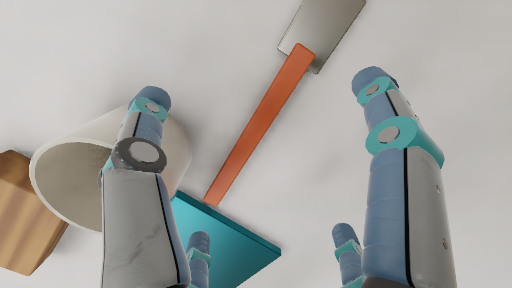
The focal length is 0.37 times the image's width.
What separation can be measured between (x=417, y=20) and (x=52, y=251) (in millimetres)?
418

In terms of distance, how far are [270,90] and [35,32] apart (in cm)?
16.4

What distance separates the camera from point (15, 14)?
132mm

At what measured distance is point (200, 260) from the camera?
0.123 metres

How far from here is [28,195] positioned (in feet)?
0.542

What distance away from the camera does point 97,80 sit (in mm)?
151

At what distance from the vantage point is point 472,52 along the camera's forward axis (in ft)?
0.469

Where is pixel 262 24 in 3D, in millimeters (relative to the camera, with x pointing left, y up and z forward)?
(-4, 80, 135)

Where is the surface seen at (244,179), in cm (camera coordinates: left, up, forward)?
(1.1, -3.4, 19.3)

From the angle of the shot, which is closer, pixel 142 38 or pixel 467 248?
pixel 142 38

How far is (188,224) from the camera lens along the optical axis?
20.7 centimetres

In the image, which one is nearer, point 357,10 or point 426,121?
point 357,10

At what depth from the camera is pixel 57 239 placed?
0.217 metres

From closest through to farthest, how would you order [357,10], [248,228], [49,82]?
[357,10] → [49,82] → [248,228]

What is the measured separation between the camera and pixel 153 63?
14.6 cm

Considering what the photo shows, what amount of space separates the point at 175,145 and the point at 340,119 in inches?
5.18

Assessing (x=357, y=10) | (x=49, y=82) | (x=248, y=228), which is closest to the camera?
(x=357, y=10)

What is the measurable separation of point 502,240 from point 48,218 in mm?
477

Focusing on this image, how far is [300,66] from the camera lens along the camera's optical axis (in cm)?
13.9

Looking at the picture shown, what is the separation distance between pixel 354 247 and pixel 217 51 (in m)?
0.156

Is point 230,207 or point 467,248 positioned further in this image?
point 467,248

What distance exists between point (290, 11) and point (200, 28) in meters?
0.061

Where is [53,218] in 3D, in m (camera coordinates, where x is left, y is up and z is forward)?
(0.178, -0.066, 0.177)
